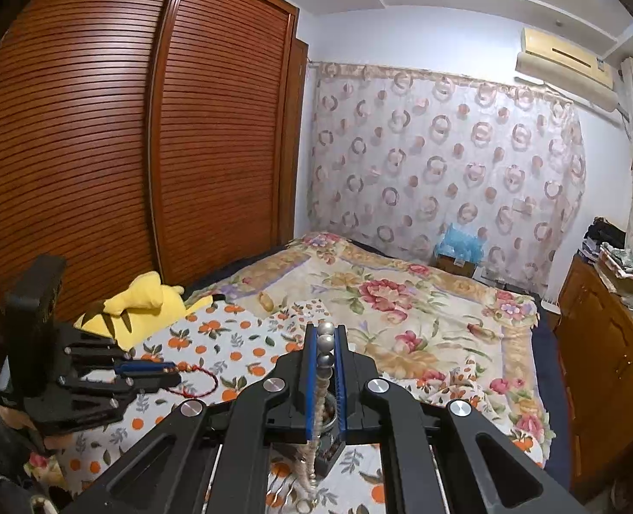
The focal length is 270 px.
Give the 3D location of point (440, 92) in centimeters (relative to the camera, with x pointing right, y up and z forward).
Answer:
(91.7, 125.3, 155.3)

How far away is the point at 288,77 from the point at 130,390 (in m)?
1.466

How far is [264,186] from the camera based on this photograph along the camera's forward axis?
1323 millimetres

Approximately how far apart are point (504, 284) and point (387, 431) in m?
2.134

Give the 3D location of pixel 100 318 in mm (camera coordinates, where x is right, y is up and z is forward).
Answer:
(-585, -156, 526)

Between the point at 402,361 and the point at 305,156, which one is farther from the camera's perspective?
the point at 305,156

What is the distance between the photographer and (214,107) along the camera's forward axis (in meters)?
0.893

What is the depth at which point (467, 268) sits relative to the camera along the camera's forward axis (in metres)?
1.681

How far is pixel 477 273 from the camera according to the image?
176.5cm

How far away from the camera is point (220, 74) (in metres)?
0.843

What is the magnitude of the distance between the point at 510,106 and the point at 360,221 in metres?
1.603

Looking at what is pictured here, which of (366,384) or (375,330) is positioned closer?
(366,384)

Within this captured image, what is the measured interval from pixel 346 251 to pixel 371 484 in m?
1.320

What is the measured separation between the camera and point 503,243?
1.652 metres

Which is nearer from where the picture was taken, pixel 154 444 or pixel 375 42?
pixel 154 444

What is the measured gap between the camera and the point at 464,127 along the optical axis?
1.566 meters

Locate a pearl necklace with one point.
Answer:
(315, 443)

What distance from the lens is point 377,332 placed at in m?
0.904
